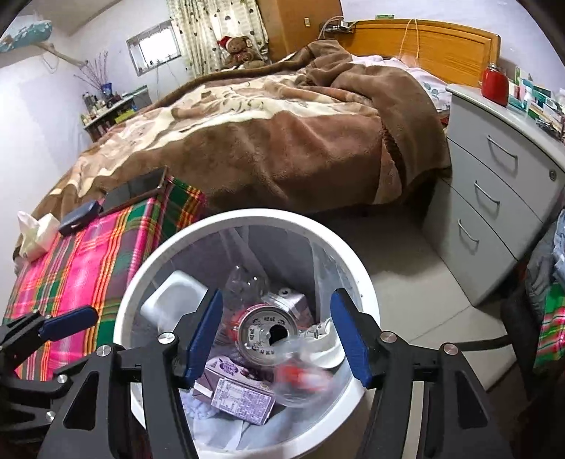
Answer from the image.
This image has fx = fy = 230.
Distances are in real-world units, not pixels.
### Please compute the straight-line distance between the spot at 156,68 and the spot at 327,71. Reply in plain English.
About 221.2 centimeters apart.

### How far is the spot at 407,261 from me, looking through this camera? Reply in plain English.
Around 70.4 centimeters.

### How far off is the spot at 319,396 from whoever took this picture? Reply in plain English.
About 14.2 centimeters.

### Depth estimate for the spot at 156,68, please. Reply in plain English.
Somewhere near 175.6 centimeters.

